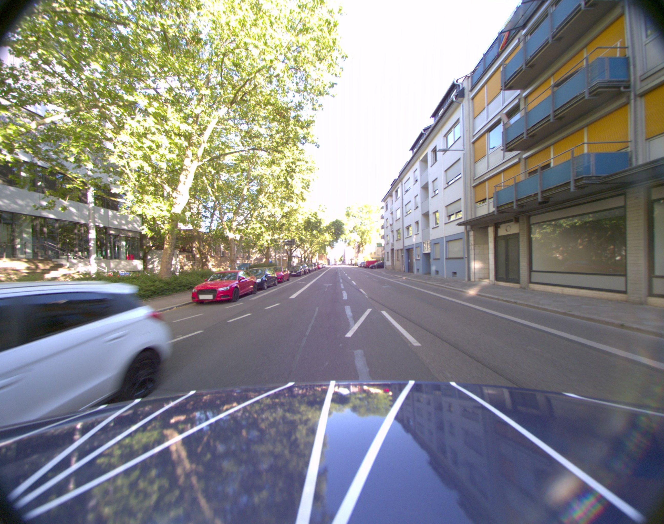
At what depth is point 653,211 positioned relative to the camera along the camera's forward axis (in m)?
6.44

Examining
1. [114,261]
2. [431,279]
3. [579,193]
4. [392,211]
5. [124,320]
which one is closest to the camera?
[124,320]

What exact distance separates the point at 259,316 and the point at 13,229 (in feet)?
69.4

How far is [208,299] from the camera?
951cm

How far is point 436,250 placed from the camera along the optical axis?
20605mm

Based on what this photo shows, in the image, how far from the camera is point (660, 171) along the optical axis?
5496 millimetres

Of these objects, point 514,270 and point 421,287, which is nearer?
point 514,270

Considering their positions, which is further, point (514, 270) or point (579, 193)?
point (514, 270)

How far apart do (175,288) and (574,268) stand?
1946 centimetres

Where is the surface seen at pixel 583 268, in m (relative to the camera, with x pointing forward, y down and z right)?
(10.54, 0.17, 11.30)

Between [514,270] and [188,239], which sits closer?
[514,270]

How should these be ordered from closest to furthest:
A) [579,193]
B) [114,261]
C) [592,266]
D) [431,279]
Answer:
[579,193] < [592,266] < [431,279] < [114,261]

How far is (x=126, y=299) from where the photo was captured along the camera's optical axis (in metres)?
3.00

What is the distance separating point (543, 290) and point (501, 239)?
3.48 m

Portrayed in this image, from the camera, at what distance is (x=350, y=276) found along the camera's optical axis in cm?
2565

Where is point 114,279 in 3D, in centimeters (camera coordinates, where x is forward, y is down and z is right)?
(1086, 70, -1017)

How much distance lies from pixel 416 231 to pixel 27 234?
107 feet

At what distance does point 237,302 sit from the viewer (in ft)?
34.2

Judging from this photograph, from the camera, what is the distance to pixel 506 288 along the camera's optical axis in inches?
475

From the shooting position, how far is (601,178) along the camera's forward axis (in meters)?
6.82

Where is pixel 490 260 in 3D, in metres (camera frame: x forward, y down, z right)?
(13.17, -0.25, 8.86)

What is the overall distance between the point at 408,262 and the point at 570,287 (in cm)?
2103

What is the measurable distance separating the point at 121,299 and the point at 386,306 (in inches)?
302
